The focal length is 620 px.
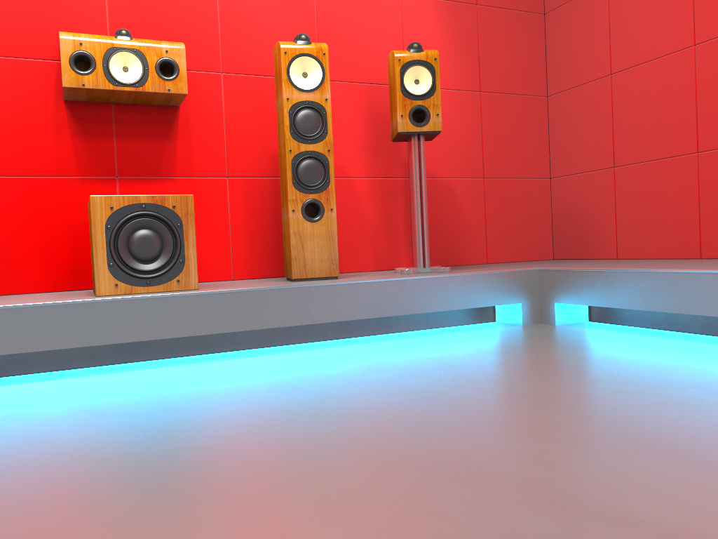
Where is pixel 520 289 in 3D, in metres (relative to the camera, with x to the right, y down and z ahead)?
(0.72, 0.09, 2.76)

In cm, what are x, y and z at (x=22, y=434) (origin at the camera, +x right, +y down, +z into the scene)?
(-75, 37, 139)

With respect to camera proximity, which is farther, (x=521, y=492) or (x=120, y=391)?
(x=120, y=391)

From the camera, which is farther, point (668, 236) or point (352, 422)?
point (668, 236)

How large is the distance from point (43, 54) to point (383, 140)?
165 cm

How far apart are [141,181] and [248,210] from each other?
1.67 ft

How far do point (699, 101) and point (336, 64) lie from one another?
5.77 feet

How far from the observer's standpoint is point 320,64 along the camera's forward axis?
2.62 meters

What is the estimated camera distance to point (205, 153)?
2963 mm

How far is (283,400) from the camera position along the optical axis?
159 cm

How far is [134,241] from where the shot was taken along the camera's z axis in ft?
7.40

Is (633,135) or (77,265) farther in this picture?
(633,135)

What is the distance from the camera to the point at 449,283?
2609 mm

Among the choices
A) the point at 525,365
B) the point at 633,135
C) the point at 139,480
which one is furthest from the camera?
the point at 633,135

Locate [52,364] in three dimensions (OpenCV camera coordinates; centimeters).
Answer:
(-107, 33, 217)

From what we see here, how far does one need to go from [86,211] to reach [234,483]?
2.08 metres

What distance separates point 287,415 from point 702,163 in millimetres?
2448

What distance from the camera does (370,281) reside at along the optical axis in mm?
2454

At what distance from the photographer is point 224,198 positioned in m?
3.00

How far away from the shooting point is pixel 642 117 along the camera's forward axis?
3197 mm

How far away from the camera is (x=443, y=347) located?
2.30 metres

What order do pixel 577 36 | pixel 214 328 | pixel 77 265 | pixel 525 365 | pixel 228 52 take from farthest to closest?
pixel 577 36 → pixel 228 52 → pixel 77 265 → pixel 214 328 → pixel 525 365

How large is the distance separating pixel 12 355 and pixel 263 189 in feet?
4.53
